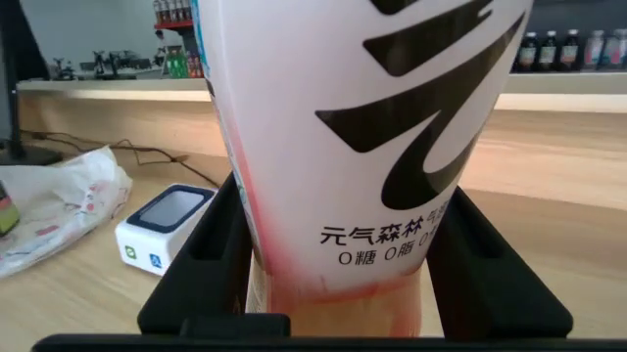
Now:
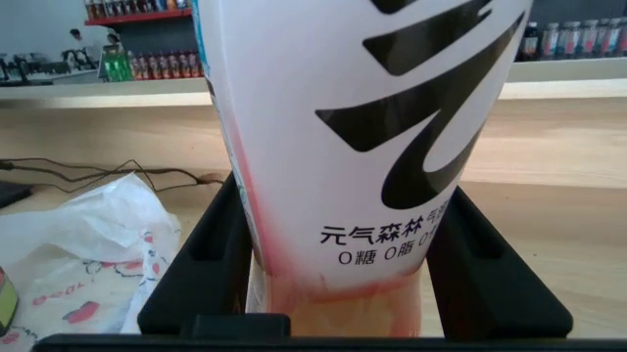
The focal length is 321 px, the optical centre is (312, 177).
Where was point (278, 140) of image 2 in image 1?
moved
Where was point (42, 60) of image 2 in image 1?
[132, 56]
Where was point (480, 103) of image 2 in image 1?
on the gripper
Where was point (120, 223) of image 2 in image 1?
[92, 180]
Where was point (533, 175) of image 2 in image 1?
hidden
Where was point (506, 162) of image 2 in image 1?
hidden
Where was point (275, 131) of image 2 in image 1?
moved
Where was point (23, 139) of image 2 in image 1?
[74, 120]
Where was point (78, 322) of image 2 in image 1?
[42, 236]
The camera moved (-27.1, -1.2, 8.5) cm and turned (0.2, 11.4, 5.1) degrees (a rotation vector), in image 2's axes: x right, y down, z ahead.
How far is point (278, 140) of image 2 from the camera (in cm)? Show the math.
Same point in image 1: it moved, so can't triangulate
Estimated depth: about 5.9 cm
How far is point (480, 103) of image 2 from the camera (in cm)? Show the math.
Same point in image 1: it moves with the camera, so can't triangulate
Estimated depth: about 5.9 cm
